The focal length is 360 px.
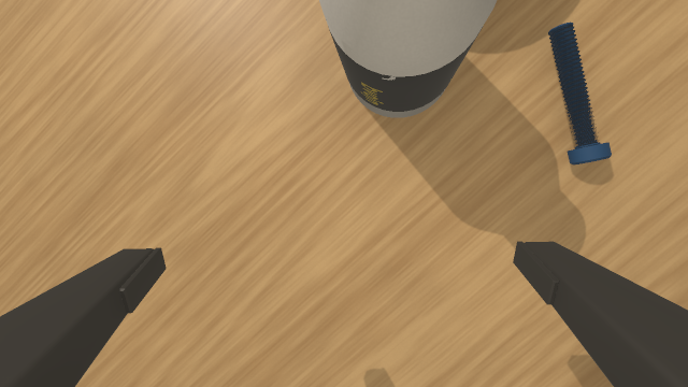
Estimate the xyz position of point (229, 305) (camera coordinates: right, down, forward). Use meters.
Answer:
(-0.060, 0.059, 0.186)

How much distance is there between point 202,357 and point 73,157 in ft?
0.425

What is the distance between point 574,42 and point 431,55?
0.327 feet

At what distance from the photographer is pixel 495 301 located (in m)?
0.170

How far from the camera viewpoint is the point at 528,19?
16.6cm

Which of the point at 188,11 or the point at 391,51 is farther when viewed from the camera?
the point at 188,11

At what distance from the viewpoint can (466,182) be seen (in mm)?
171

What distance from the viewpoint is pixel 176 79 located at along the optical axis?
0.188 meters

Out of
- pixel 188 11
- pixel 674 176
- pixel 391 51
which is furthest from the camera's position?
pixel 188 11

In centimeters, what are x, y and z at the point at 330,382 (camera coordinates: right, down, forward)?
(-0.7, 9.5, 18.1)

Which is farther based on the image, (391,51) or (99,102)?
(99,102)

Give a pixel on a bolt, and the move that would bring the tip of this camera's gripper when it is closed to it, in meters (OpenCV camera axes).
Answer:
(576, 96), offset (0.101, -0.057, 0.065)

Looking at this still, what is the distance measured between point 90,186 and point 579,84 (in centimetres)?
24.7

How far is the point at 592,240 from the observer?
0.539 ft

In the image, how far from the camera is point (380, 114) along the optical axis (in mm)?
174

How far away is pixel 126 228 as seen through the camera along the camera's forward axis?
0.193 meters

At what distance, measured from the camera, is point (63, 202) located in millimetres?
197

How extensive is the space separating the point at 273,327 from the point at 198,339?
4.2 centimetres

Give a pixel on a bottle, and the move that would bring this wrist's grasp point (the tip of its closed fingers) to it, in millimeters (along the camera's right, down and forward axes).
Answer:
(403, 47), offset (16, -53, 5)
